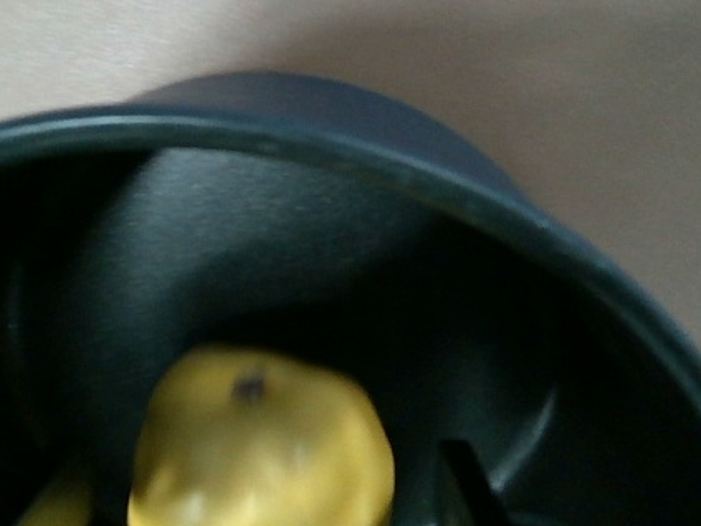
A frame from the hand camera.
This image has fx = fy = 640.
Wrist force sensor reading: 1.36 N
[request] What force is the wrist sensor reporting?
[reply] The wrist sensor is reporting a force of 1.36 N.
[request] what is distance between point 104,113 and point 696,204
Give it in m. Digits only.
[reply] 0.141
[request] How far does point 217,234 lie from the point of view of this shot (m)? Digits only.
[reply] 0.162
[request] Distance of the spot at 267,478 relative to point 217,234 (m)? Digits only.
[reply] 0.061
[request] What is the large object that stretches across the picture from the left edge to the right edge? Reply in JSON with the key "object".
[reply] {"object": "dark round container, like a bowl or pot"}
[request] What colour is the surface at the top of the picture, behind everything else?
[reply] Light brown or beige
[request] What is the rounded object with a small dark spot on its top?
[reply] It looks like a piece of fruit, perhaps an apple or a quince.
[request] Point 222,17 is how far from point 212,248 (m)? Digits only.
[reply] 0.057
